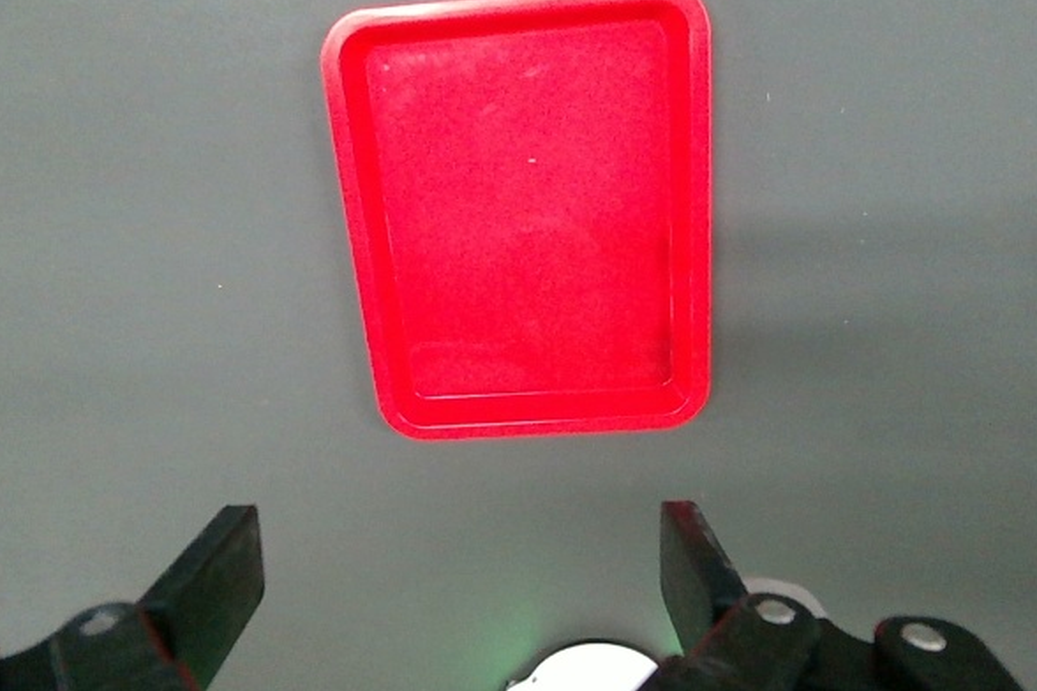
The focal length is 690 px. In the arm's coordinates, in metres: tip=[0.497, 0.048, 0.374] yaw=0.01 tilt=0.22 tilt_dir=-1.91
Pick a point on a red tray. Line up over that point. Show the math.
Red tray: at (528, 210)
Where the gripper would land: (530, 227)
Offset right in the picture ~ -0.001 m
Offset up in the picture ~ 0.013 m
Picture right, in the arm's axes = (cos(yaw), sin(yaw)) = (cos(0.01), sin(0.01)) = (1.000, 0.010)
Picture up, in the arm's axes = (-sin(yaw), cos(yaw)) = (-0.010, 1.000)
Move = offset right * picture right + offset up * picture up = -0.001 * (1.000, 0.010) + 0.013 * (-0.010, 1.000) = (-0.001, 0.013) m
Goal = tip + move = (0.497, 0.048) + (-0.001, 0.013) = (0.496, 0.061) m
Distance to move = sqrt((-0.001)**2 + 0.013**2) = 0.013 m
Lined up already (within 0.02 m)? 0.013 < 0.02, so yes
